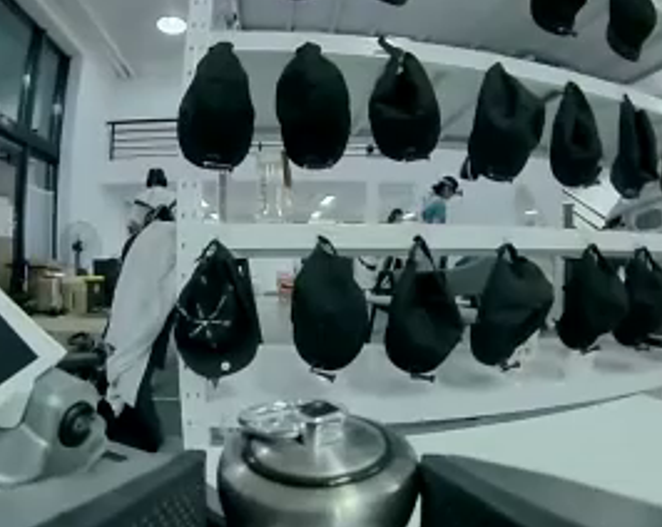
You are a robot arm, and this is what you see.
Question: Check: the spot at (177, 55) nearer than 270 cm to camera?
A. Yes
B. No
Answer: B. No

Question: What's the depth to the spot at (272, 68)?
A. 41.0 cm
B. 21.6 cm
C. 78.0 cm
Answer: C. 78.0 cm

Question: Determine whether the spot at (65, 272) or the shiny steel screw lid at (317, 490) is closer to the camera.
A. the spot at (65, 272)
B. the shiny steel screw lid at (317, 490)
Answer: B. the shiny steel screw lid at (317, 490)

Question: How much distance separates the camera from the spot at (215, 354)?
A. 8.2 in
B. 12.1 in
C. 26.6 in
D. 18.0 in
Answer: C. 26.6 in

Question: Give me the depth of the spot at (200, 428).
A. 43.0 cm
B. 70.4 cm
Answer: B. 70.4 cm

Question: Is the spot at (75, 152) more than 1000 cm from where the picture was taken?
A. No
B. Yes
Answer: A. No

